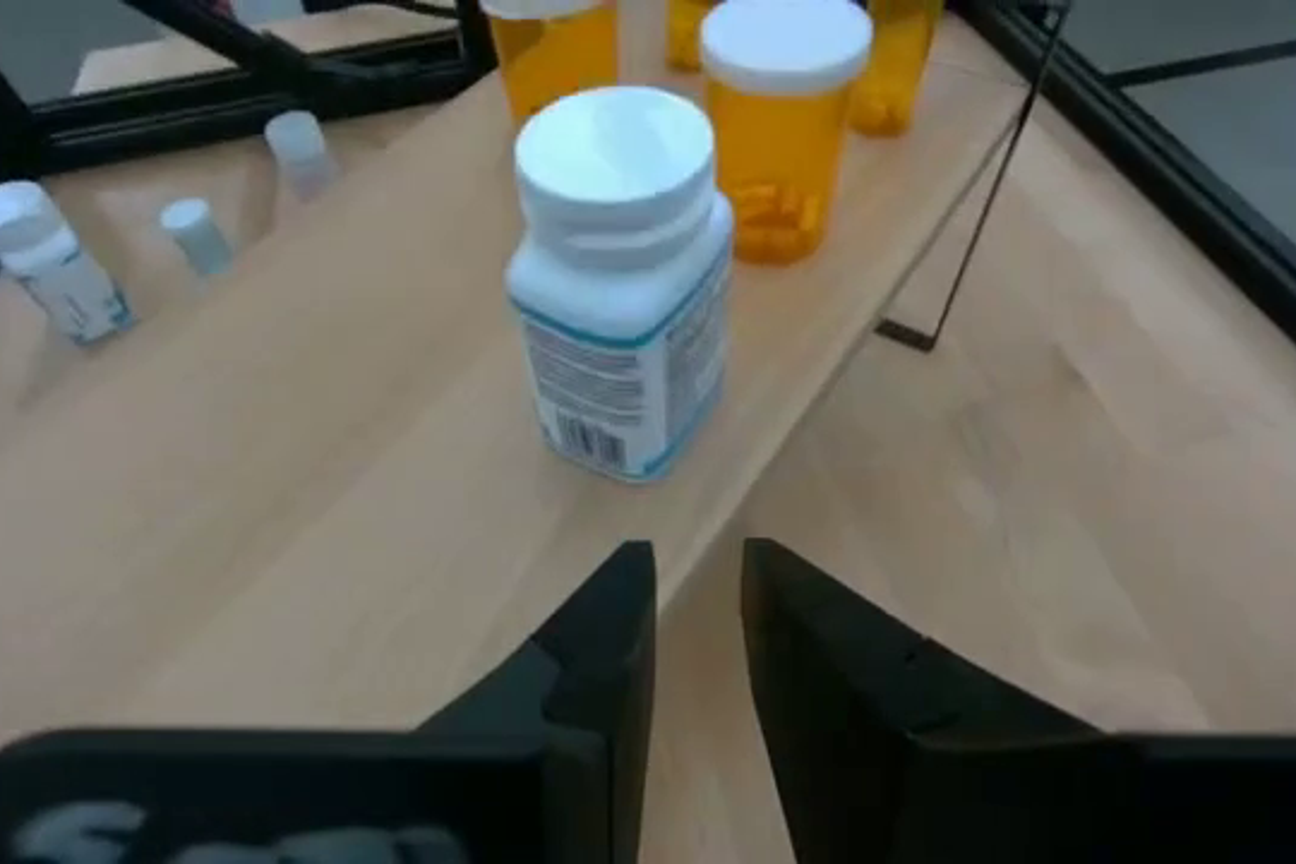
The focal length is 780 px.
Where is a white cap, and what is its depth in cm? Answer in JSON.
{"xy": [786, 46], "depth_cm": 19.8}
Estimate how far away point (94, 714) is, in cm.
17.4
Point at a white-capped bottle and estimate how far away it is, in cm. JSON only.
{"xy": [18, 219], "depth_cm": 40.1}
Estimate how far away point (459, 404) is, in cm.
22.0
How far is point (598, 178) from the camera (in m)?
0.142
